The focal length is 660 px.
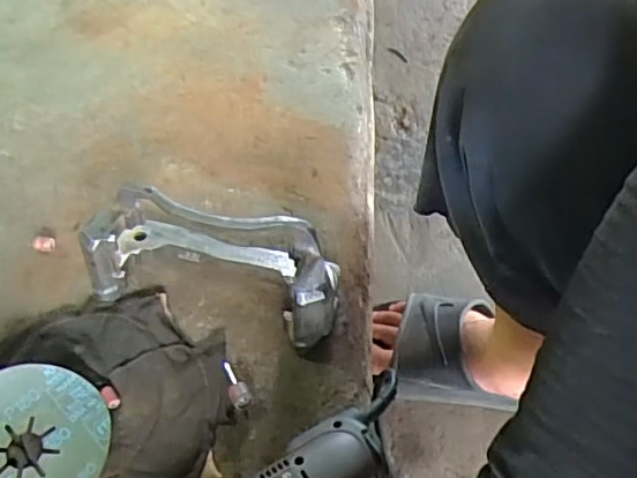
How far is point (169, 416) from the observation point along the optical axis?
0.445m

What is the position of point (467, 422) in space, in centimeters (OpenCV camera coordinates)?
(15.6, 19.0, 68.5)

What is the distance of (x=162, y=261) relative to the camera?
0.527 meters

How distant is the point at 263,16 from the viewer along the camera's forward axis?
2.340ft

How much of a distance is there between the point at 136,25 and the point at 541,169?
0.531 metres

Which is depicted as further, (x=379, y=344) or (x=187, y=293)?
(x=379, y=344)

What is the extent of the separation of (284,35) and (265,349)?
0.366 meters

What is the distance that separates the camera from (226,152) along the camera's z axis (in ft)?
1.955

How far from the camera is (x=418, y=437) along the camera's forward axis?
0.677m

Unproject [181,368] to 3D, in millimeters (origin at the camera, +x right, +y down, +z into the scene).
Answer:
(-97, 92, 465)

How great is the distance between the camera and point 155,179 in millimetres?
585

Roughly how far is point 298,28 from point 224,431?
0.442 meters

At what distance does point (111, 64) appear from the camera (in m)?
0.672

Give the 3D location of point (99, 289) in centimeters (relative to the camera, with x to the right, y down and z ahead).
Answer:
(-16.6, 3.8, 49.9)

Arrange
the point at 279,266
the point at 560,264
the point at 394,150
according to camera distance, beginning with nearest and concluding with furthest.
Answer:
the point at 560,264 → the point at 279,266 → the point at 394,150

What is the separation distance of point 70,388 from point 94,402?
0.062 ft

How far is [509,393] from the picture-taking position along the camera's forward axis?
0.646 metres

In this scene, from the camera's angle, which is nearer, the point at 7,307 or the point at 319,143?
the point at 7,307

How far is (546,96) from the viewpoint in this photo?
0.304 metres

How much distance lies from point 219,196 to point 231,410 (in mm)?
197

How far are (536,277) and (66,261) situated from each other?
364 millimetres

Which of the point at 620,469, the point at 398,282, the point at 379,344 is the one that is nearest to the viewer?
the point at 620,469

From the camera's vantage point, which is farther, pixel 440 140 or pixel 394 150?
pixel 394 150
